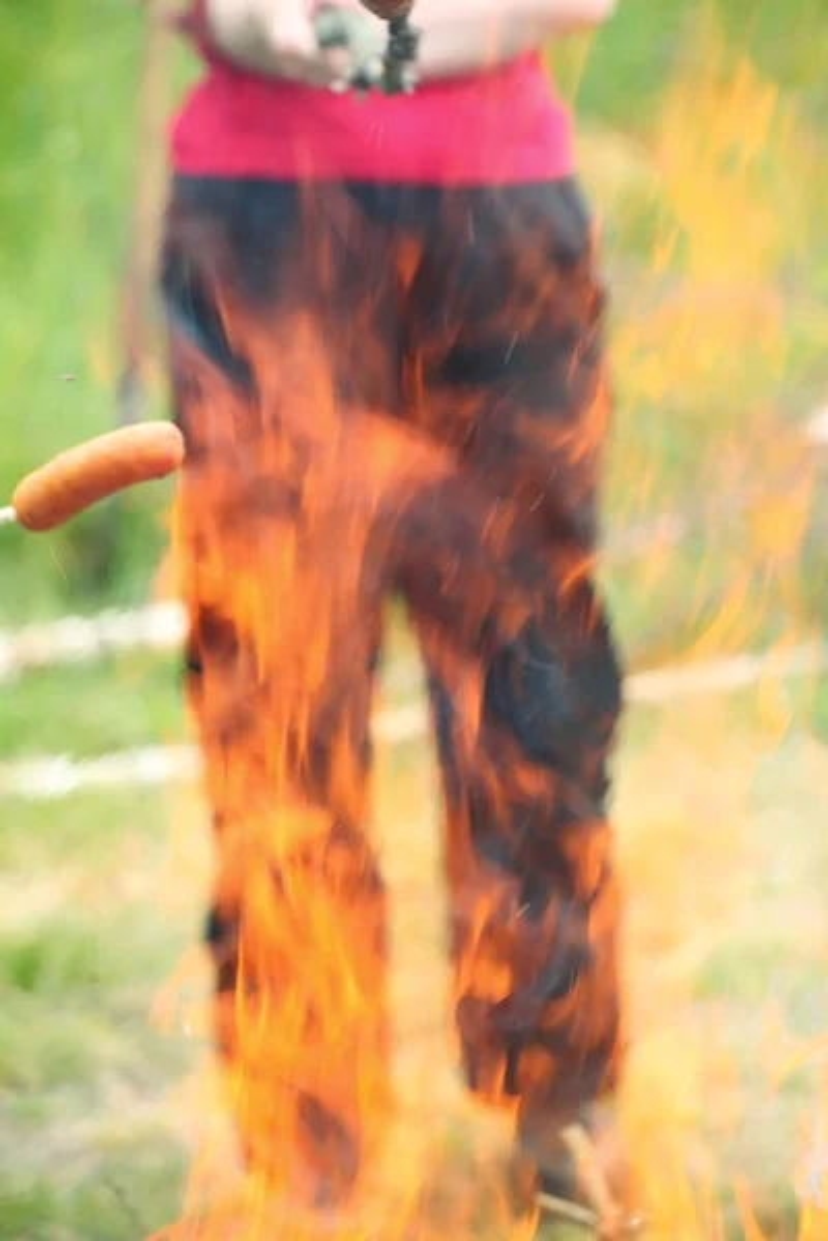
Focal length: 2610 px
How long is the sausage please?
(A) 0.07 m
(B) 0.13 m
(B)
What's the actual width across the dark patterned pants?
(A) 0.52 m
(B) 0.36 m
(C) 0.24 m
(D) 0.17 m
(B)
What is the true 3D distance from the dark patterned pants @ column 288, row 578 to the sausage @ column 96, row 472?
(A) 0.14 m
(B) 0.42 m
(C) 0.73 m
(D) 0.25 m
(B)
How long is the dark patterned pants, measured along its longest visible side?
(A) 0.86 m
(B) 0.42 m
(A)
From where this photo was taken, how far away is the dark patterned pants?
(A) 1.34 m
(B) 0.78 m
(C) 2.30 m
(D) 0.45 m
(C)
